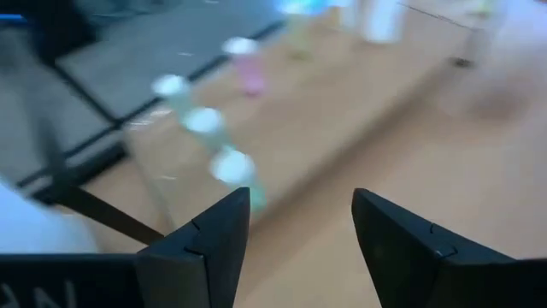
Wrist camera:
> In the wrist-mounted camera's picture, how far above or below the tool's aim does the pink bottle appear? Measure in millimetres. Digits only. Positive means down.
-64
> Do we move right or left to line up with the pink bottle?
left
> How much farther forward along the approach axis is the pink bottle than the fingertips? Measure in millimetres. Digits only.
211
